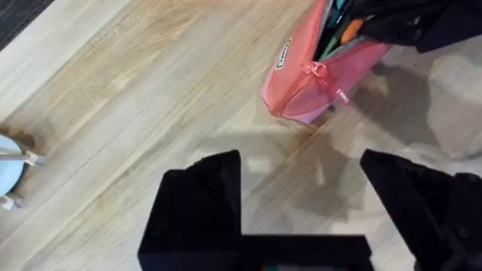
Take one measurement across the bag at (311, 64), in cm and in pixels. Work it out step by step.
Real span ≈ 8.6 cm
Edge pixels: (285, 44), (347, 92)
Span in pixels = √((347 - 285)² + (92 - 44)²) = 78 px
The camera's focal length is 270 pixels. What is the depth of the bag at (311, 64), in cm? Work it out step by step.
Depth = focal length · real span / span in pixels = 270 · 8.6 / 78 = 29.8 cm
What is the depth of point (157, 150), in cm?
37.7
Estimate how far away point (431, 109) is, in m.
0.347
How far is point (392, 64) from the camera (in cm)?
35.6
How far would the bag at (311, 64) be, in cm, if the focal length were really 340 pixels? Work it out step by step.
Depth = focal length · real span / span in pixels = 340 · 8.6 / 78 = 37.5 cm
